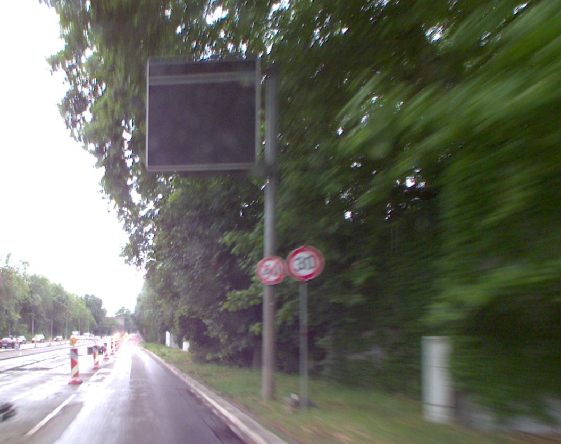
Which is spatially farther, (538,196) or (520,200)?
(538,196)

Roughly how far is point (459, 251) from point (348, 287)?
4507 millimetres

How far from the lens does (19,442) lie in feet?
21.1

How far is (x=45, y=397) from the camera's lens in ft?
39.0

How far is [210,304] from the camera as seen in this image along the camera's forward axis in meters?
19.2

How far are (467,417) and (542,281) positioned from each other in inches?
86.1

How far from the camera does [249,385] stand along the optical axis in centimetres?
1368

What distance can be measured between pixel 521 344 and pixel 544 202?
80.0 inches

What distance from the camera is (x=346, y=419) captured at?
318 inches

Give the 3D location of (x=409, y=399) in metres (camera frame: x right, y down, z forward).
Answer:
(2.62, 3.72, 11.57)

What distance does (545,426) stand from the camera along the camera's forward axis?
27.3ft

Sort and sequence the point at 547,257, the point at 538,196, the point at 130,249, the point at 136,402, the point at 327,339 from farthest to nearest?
the point at 130,249 → the point at 327,339 → the point at 136,402 → the point at 538,196 → the point at 547,257

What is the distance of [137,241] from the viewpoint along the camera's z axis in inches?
1203

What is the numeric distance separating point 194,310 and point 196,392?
891 cm

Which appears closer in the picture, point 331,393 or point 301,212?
point 331,393

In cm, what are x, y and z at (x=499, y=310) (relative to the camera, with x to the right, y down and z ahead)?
(309, 137, 874)

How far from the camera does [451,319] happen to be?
874 cm

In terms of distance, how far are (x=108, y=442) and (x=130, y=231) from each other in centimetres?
2423

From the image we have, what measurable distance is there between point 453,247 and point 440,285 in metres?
0.60

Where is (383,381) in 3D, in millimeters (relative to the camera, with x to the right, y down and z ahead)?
(2295, 3671, 12621)

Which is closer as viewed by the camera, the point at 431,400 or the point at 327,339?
the point at 431,400

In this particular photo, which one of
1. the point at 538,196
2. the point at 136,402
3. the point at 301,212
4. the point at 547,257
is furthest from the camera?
the point at 301,212

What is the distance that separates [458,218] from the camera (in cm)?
907
